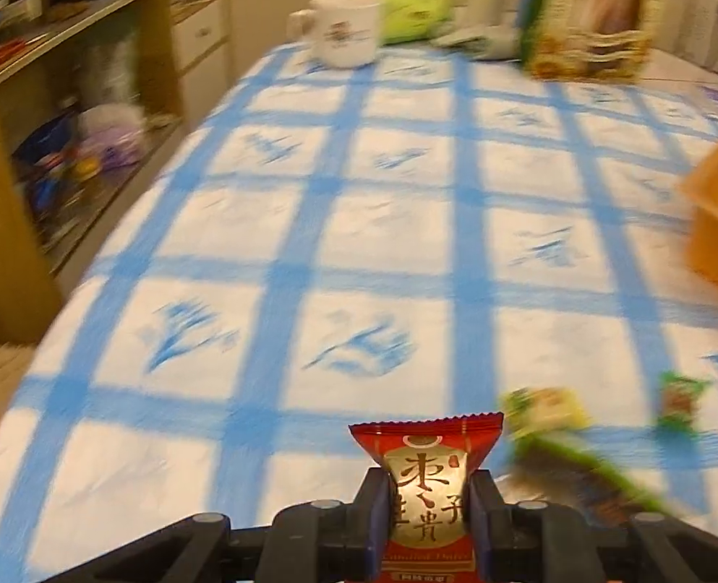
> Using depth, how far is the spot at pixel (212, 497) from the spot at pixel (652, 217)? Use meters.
It's about 0.399 meters.
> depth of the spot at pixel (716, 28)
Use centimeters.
About 90.0 centimeters from the camera.
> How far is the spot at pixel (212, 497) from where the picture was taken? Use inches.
9.5 inches, roughly.
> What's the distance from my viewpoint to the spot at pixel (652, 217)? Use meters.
Close to 0.411 meters.
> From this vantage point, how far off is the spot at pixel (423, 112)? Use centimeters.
That's 53.1 centimeters.
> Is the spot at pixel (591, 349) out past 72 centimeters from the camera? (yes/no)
no
